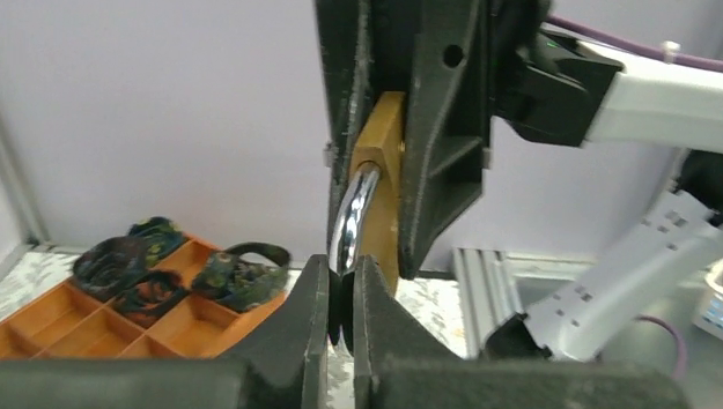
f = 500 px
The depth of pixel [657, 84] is 31.4 centimetres.
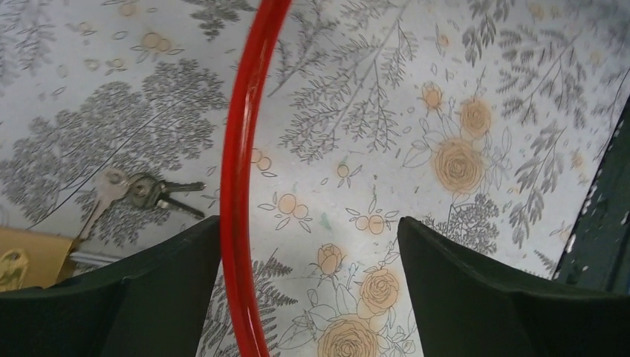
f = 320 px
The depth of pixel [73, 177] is 17.9 centimetres.
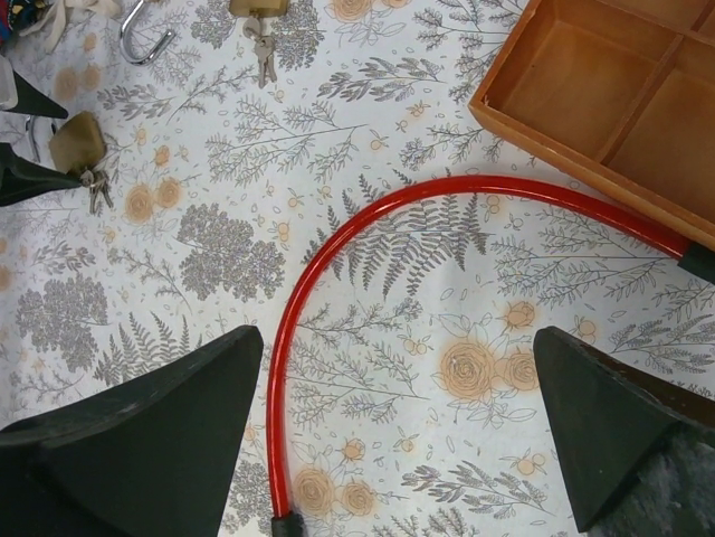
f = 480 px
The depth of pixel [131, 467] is 8.1 centimetres.
